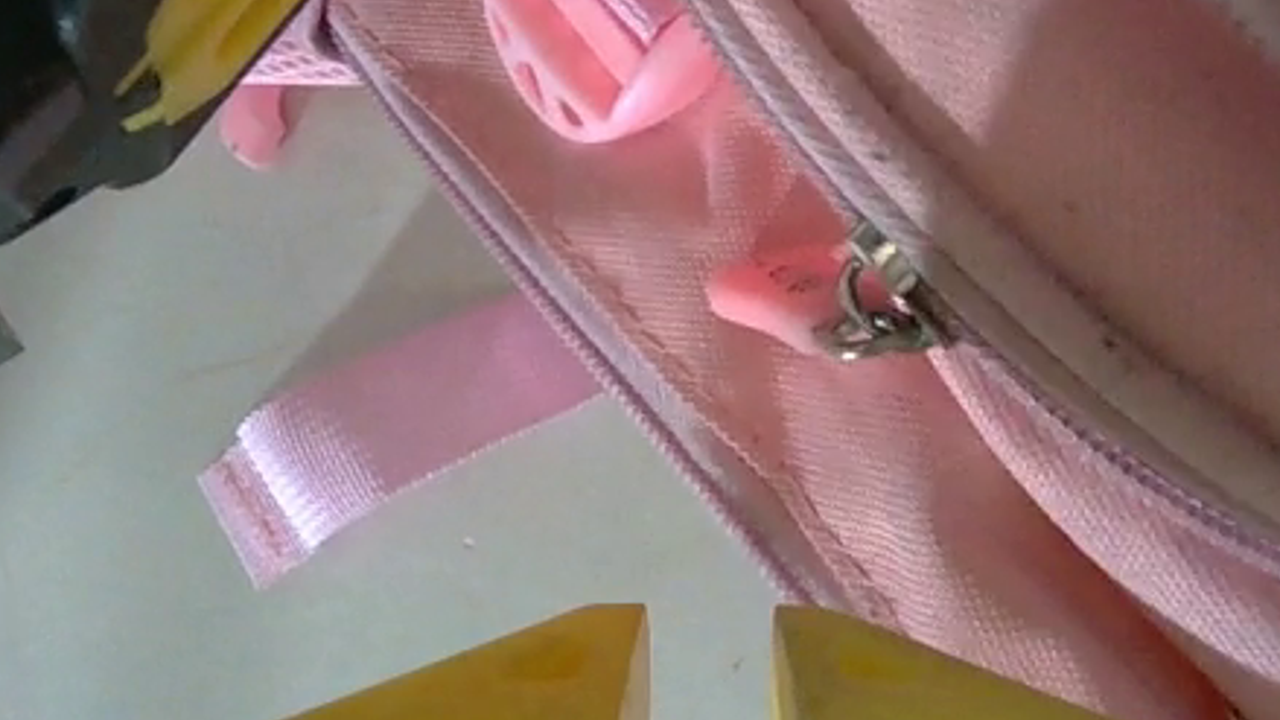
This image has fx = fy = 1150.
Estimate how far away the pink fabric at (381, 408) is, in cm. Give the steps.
True size: about 2.5 cm
Edge pixels: (355, 362), (422, 478)
Size in pixels = sqrt((422 - 355)^2 + (478 - 362)^2) = 134 px
Depth = focal length * true size / size in pixels = 1150 * 2.5 / 134 = 21.5 cm
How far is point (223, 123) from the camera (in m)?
0.220
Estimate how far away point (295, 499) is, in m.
0.212
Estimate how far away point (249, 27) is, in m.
0.096
